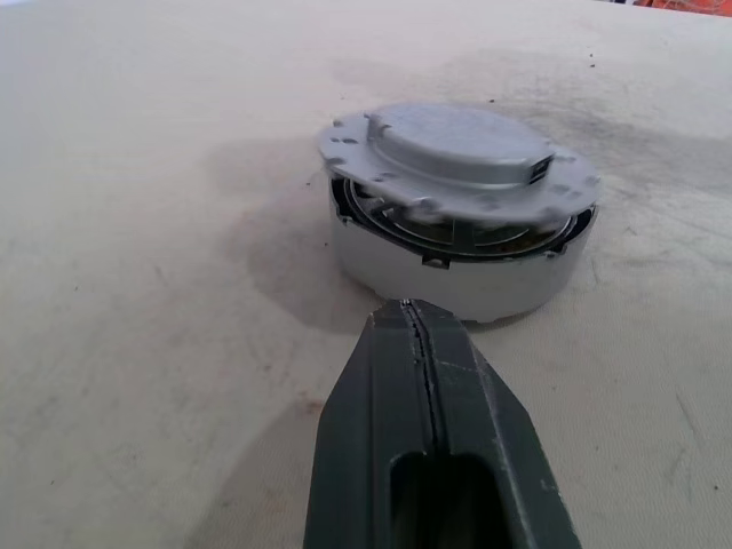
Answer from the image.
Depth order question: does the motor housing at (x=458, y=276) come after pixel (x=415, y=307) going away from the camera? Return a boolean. True
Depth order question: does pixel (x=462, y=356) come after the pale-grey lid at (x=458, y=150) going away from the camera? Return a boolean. False
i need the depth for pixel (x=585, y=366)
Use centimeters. 11.6 centimeters.
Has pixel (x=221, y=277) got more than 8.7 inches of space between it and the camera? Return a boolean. False
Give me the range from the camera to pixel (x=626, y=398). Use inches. 4.3 inches.
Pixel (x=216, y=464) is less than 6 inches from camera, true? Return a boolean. True
